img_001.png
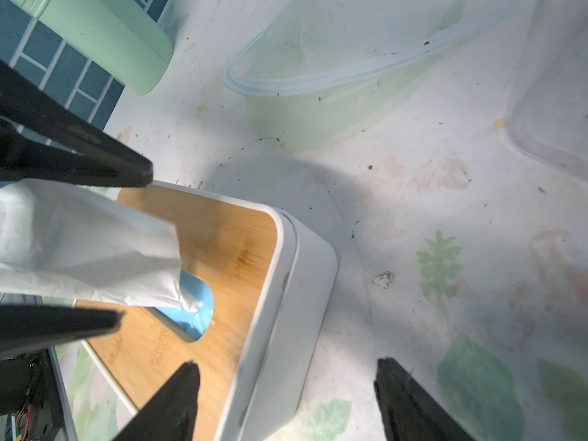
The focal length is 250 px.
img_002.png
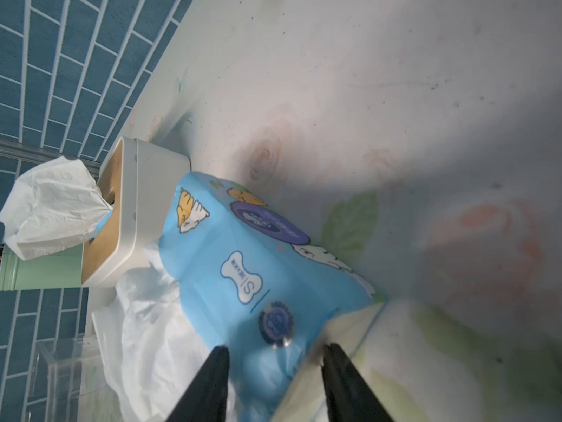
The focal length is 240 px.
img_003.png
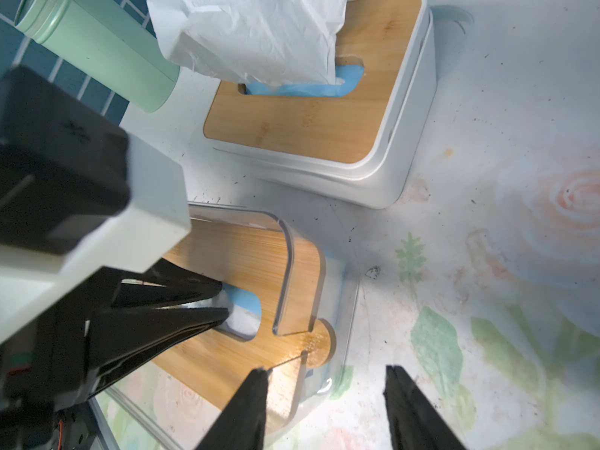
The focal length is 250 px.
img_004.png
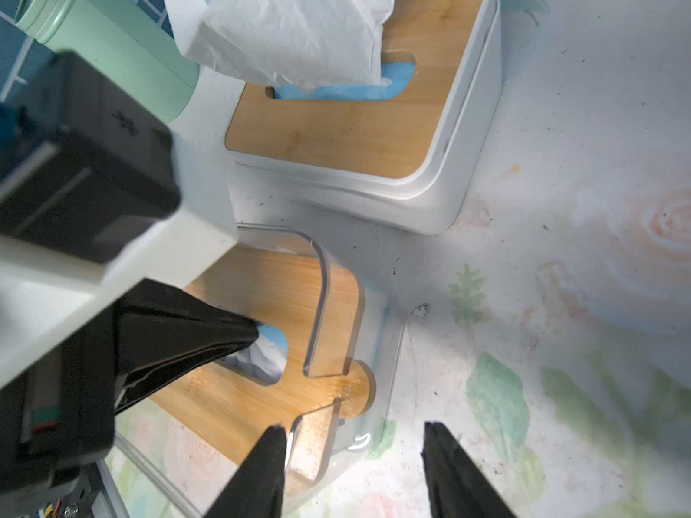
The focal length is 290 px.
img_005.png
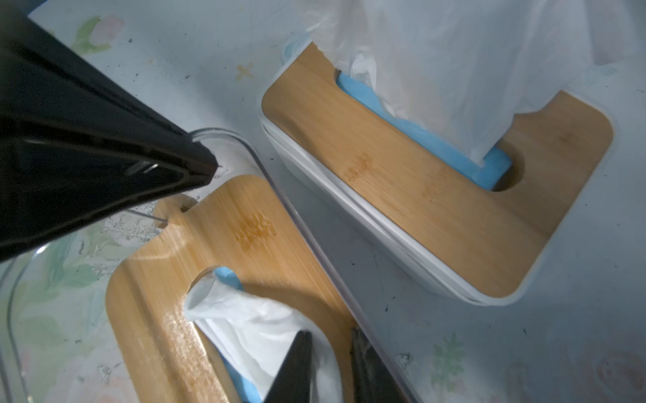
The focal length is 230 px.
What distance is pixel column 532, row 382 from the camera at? 15.5 centimetres
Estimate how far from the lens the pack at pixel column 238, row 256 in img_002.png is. 9.6 centimetres
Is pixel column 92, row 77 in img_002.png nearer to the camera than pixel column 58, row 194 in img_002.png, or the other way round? pixel column 58, row 194 in img_002.png
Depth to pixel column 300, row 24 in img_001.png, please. 26.5 centimetres
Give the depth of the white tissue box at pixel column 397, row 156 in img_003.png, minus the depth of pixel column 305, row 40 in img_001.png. -8.1 centimetres
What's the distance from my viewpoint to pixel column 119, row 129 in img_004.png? 6.6 centimetres
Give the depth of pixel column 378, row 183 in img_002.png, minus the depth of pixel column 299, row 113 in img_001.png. -9.7 centimetres
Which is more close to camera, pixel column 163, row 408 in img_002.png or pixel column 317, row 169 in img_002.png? pixel column 163, row 408 in img_002.png
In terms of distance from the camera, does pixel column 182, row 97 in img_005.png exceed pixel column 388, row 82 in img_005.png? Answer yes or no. yes
